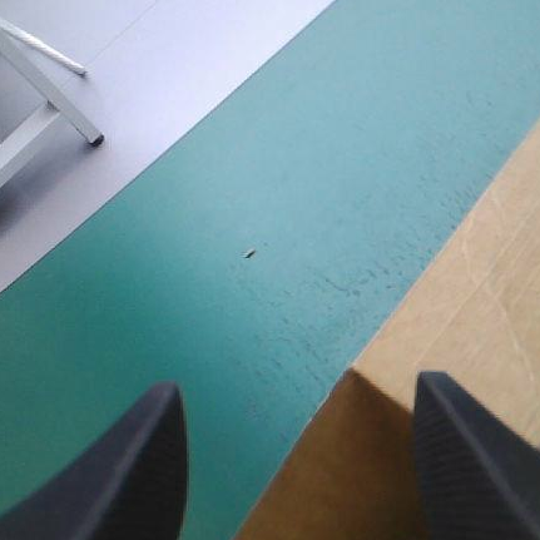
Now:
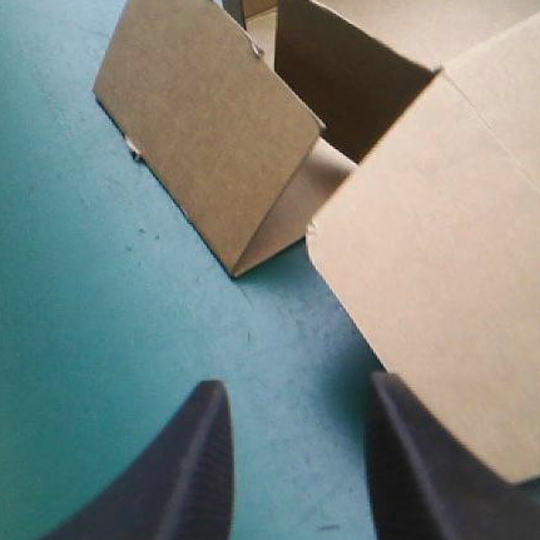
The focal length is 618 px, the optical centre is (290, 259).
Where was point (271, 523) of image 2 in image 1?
out of view
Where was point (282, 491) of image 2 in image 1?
out of view
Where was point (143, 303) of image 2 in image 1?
out of view
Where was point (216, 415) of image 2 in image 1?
on the gripper
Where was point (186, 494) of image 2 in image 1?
on the gripper
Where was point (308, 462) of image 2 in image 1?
out of view
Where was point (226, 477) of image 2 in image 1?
on the gripper
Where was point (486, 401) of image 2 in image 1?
out of view
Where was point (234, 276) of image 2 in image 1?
out of view
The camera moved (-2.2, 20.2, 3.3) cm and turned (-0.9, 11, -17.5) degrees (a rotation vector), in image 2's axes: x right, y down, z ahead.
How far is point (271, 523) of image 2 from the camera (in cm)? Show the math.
Same point in image 1: out of view, so can't triangulate
Depth by eye: about 27.0 cm
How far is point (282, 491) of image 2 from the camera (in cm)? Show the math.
Same point in image 1: out of view, so can't triangulate
Depth by eye: about 27.7 cm
